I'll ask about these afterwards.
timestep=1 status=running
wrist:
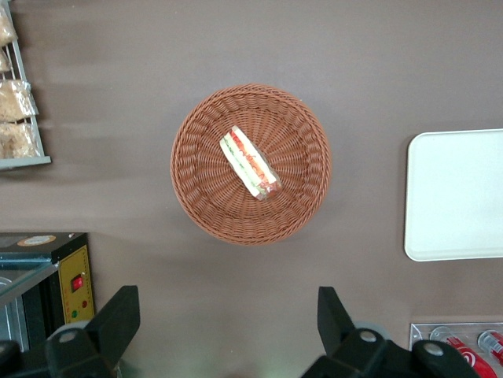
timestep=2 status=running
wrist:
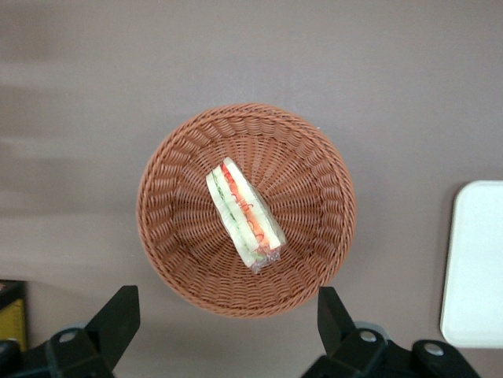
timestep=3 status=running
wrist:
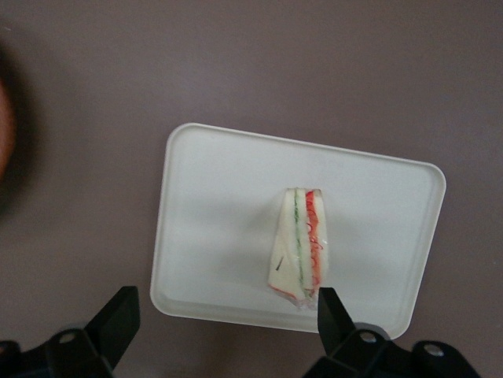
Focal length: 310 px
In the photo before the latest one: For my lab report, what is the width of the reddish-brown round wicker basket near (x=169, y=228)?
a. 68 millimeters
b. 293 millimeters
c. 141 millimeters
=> b
